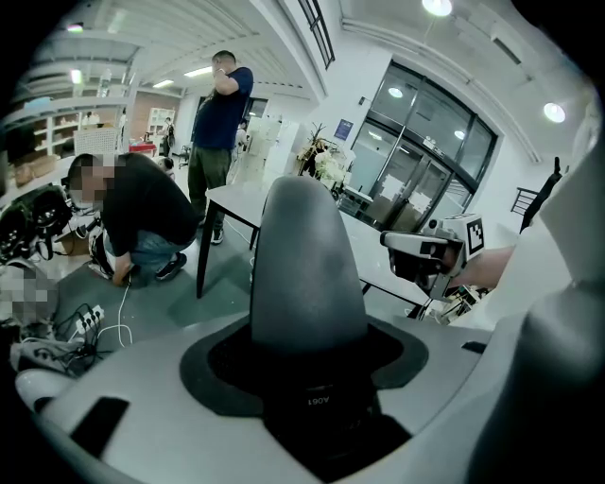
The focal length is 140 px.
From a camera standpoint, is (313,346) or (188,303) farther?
(188,303)

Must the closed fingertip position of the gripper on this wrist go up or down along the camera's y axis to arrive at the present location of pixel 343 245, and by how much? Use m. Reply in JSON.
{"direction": "up", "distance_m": 0.051}

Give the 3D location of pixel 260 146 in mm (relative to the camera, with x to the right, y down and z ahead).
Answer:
(-1028, -2223, 2917)

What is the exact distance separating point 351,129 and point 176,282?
3.93 metres

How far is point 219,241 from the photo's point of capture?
50.56 inches

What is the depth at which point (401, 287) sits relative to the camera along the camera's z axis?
0.48 m

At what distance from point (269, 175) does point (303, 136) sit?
1196 mm

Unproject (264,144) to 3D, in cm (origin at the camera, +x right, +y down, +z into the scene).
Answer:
(-93.0, -226.7, 287.9)

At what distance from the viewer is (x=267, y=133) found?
276.5 centimetres

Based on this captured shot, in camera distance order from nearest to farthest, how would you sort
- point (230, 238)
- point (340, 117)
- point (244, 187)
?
point (244, 187), point (230, 238), point (340, 117)

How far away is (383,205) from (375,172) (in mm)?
858

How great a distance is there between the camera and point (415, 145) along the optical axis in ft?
8.28

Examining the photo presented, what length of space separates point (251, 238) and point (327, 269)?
4.404ft

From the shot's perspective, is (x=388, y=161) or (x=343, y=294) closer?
(x=343, y=294)

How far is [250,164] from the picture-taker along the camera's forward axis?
10.273ft

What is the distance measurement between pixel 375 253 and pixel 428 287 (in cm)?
42.7

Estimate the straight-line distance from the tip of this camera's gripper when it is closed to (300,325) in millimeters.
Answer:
39

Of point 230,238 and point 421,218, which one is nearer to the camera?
point 230,238

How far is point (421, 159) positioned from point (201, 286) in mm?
4579

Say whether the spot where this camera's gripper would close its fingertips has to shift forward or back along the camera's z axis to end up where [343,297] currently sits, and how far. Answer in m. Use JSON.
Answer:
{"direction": "back", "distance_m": 0.032}

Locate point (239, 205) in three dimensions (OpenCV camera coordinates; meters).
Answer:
(-0.252, -0.141, 0.521)

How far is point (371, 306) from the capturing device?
4.388 feet

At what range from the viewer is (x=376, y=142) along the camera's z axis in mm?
2811

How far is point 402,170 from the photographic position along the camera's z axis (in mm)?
2896

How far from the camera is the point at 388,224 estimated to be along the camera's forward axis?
137.77 inches

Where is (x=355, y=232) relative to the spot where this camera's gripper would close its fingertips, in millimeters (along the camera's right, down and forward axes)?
(275, -106, 648)

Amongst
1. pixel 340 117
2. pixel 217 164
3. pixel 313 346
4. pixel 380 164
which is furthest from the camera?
pixel 380 164
